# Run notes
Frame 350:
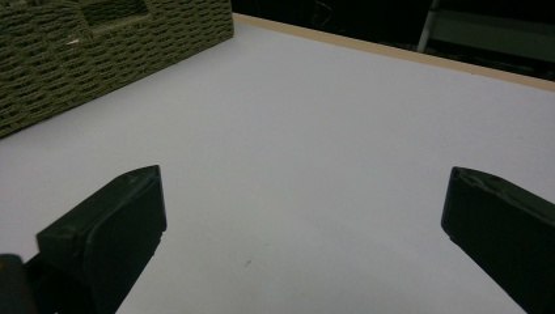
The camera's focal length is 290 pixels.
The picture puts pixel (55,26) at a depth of 303 mm.
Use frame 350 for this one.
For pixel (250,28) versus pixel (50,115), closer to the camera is pixel (50,115).
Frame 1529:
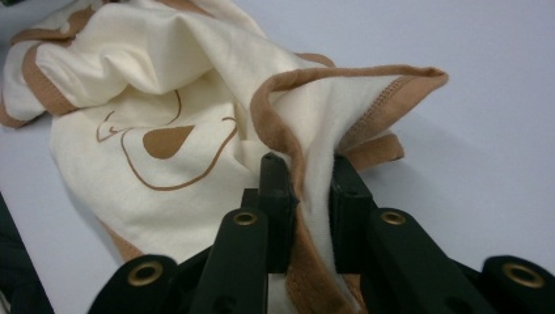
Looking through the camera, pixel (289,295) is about 81 mm away.
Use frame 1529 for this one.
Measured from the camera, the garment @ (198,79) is 171 mm away.
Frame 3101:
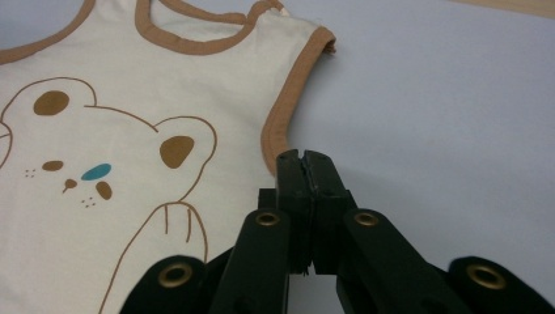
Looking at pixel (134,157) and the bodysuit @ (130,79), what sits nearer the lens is pixel (134,157).
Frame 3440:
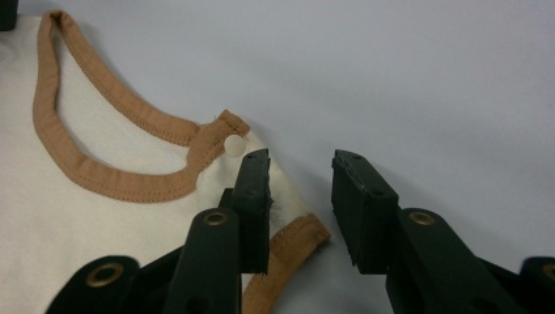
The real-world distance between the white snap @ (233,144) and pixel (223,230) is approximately 43 mm.
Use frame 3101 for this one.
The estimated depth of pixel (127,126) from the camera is 182 mm.
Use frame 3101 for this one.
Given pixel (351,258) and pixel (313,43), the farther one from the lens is pixel (313,43).
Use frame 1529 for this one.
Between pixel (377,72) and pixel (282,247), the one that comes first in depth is pixel (282,247).
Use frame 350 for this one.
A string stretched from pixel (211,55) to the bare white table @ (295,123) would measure 222 mm.
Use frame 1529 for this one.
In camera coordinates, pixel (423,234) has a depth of 64 mm.
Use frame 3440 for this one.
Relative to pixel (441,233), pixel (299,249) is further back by 35 mm.
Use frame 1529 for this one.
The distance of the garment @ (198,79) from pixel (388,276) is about 151 mm.
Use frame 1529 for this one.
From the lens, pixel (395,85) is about 95 mm away.
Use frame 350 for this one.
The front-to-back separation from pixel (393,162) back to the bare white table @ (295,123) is 49 mm.
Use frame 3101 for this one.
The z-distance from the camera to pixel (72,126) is 186 mm.
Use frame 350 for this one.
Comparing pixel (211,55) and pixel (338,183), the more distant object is pixel (211,55).
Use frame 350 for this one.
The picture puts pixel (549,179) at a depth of 246 mm.
